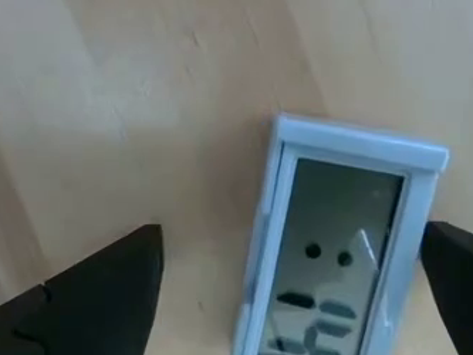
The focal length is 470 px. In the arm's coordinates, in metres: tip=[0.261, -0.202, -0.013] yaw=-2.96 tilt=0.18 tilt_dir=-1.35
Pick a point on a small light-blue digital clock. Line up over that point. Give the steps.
Small light-blue digital clock: at (338, 263)
Where the gripper would land: (306, 247)
Gap right in the image ~ 0.006 m
Gap up in the image ~ -0.001 m
Image right, in the arm's axes = (cos(yaw), sin(yaw)) = (cos(-2.96), sin(-2.96)) = (-0.984, -0.181)
Image up, in the arm's axes = (-sin(yaw), cos(yaw)) = (0.181, -0.984)
Move = gap right * image right + gap up * image up = 0.006 * (-0.984, -0.181) + (-0.001) * (0.181, -0.984) = (-0.006, 0.000) m
New position = tip + move = (0.261, -0.202) + (-0.006, 0.000) = (0.255, -0.202) m
Distance to move = sqrt((-0.006)**2 + 0.000**2) = 0.006 m
Lined up already (within 0.02 m)? 0.006 < 0.02, so yes
